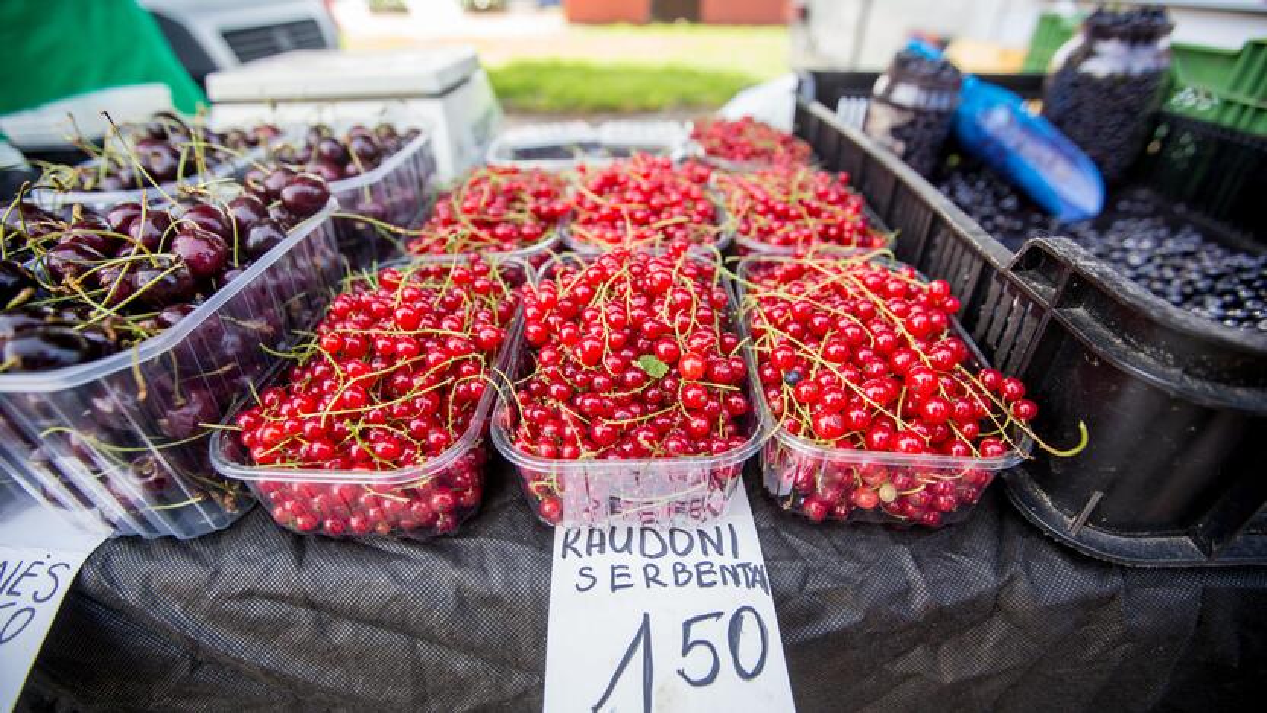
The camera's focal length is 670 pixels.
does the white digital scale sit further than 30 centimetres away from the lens Yes
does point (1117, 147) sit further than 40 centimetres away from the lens Yes
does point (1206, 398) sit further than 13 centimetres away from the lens Yes
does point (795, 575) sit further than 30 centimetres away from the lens Yes
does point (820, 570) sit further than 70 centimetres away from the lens No
